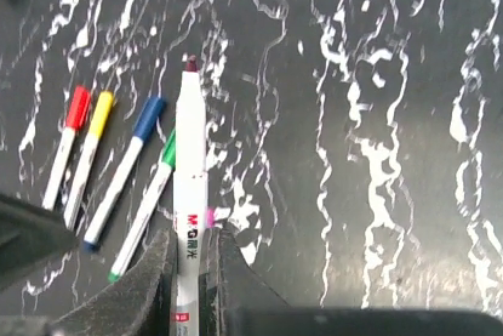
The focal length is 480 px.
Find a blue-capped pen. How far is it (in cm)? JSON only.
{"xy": [150, 112], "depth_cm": 39.9}
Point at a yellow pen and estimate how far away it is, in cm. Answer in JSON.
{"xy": [104, 101], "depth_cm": 41.9}
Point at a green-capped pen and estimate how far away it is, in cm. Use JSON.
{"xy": [166, 164], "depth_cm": 38.0}
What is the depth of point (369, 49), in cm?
36.0
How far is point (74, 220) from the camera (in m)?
0.401
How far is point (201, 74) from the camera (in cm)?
40.6
